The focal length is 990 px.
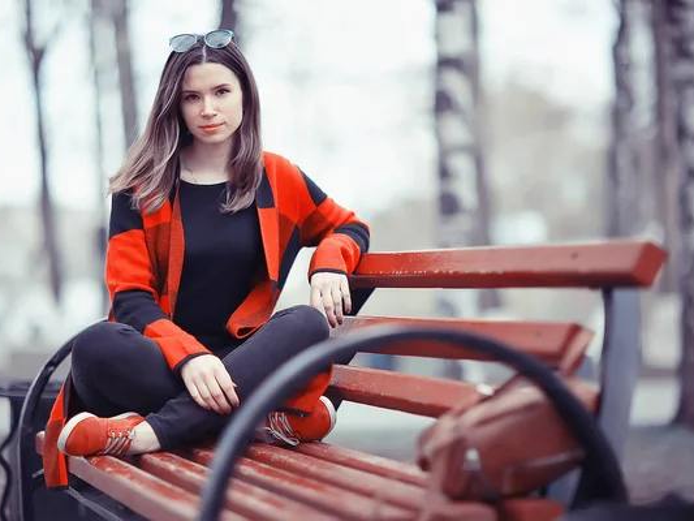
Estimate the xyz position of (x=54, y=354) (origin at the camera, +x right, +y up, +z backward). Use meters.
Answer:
(-1.00, -0.32, -3.35)

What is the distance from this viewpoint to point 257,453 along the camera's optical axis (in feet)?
8.72

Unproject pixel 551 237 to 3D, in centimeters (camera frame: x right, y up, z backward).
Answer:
(690, 77, -3347)

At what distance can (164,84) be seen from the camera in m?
3.19

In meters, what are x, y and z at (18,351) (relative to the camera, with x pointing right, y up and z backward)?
(-5.68, -1.57, -17.03)

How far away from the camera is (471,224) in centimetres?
818

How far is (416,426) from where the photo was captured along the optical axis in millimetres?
8423

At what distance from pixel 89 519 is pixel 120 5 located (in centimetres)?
928

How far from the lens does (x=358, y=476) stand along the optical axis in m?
2.27

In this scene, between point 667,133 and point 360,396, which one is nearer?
point 360,396

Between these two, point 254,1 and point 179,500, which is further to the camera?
point 254,1

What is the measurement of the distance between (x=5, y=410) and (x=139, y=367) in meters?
7.22

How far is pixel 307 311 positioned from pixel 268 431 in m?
0.38

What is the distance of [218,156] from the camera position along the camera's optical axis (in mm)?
3293

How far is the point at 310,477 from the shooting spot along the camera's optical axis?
231cm

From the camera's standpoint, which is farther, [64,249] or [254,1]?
[64,249]

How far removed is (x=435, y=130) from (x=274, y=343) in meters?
5.59

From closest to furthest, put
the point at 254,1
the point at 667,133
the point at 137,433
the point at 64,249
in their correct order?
the point at 137,433 → the point at 254,1 → the point at 667,133 → the point at 64,249

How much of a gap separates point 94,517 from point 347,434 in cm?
434

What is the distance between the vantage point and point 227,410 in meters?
2.71

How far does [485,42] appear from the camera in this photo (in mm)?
16533

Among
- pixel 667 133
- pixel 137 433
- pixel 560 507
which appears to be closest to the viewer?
pixel 560 507

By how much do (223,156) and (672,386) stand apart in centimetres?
955
